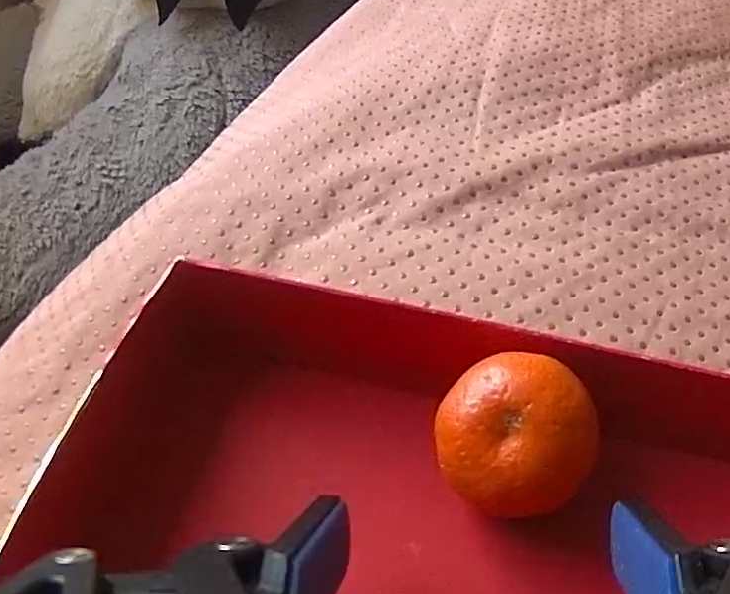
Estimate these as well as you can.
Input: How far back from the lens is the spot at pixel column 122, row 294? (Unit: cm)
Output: 25.5 centimetres, roughly.
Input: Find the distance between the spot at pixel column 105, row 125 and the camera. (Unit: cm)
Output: The spot at pixel column 105, row 125 sits about 66.1 centimetres away.
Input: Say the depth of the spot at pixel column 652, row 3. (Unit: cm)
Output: That's 35.2 centimetres.
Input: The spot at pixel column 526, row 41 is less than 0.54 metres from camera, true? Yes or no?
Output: yes
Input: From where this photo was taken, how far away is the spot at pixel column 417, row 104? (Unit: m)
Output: Roughly 0.300 metres from the viewpoint.
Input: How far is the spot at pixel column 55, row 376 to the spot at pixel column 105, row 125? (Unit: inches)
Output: About 19.2 inches.
